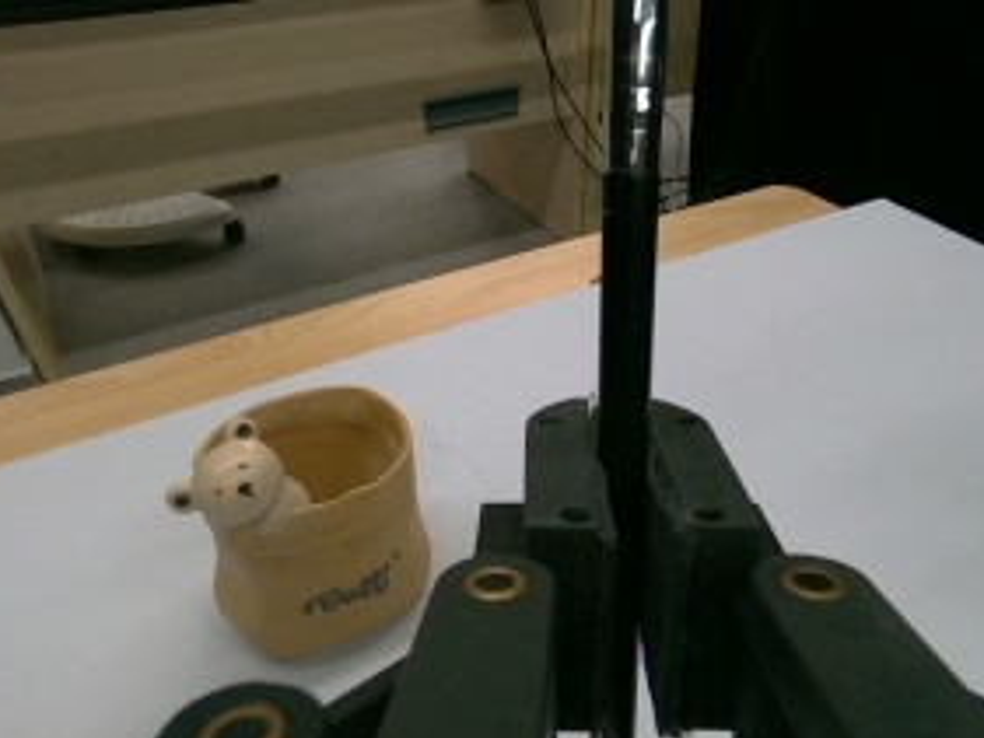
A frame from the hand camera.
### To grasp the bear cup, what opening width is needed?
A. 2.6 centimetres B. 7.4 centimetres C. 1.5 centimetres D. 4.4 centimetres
B

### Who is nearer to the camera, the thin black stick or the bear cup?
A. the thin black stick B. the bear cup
A

